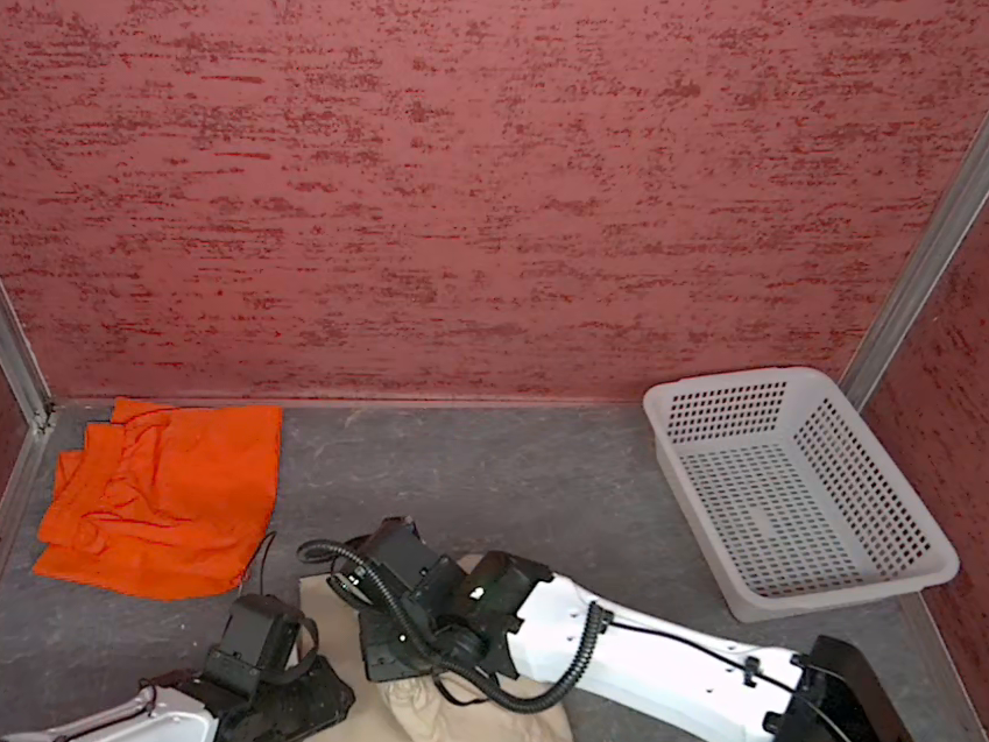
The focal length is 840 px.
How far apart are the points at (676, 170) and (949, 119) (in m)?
0.30
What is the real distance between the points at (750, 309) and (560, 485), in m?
0.35
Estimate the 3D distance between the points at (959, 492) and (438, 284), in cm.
69.4
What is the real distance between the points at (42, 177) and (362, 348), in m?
0.45
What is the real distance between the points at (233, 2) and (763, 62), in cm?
55.1
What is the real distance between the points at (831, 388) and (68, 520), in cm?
101.5
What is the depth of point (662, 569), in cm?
106.7
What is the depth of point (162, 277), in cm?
110.1
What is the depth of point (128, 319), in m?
1.16
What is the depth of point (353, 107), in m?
0.92
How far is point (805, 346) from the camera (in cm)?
119.1
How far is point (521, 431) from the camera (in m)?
1.22
